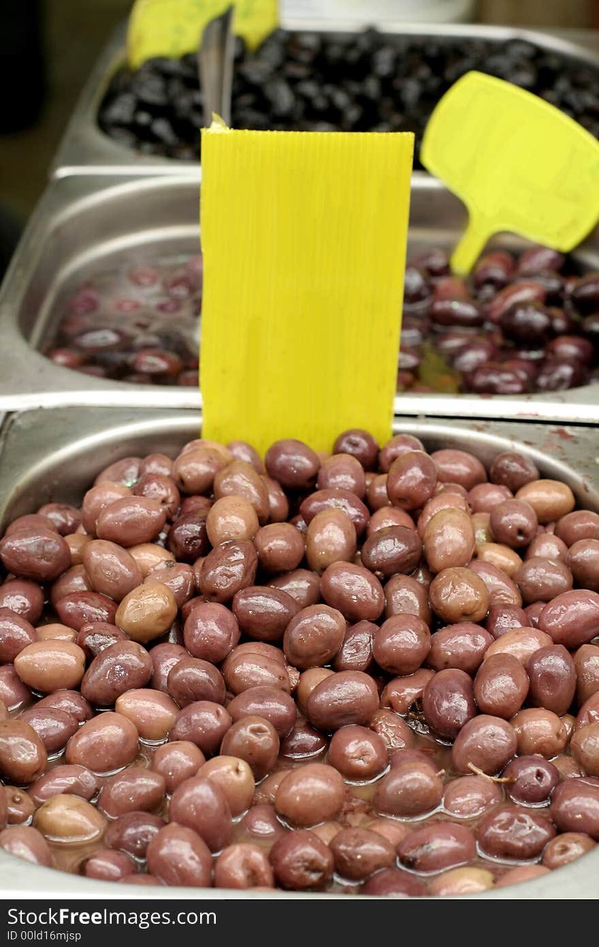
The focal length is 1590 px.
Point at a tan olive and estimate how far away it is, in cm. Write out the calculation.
Location: (69, 820)
Edge pixels: (34, 815), (105, 826)
Apparent size = sqrt((105 - 34)^2 + (826 - 815)^2) = 72 px
True size: about 2.2 cm
Distance from the camera = focal length * true size / apparent size = 1590 * 2.2 / 72 = 48.6 cm
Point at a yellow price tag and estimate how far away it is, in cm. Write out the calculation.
Location: (300, 282)
Edge pixels: (291, 436), (314, 131)
Apparent size = sqrt((314 - 291)^2 + (436 - 131)^2) = 306 px
True size: about 11.6 cm
Distance from the camera = focal length * true size / apparent size = 1590 * 11.6 / 306 = 60.3 cm
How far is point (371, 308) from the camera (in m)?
0.61
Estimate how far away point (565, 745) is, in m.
0.53
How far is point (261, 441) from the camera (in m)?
0.64
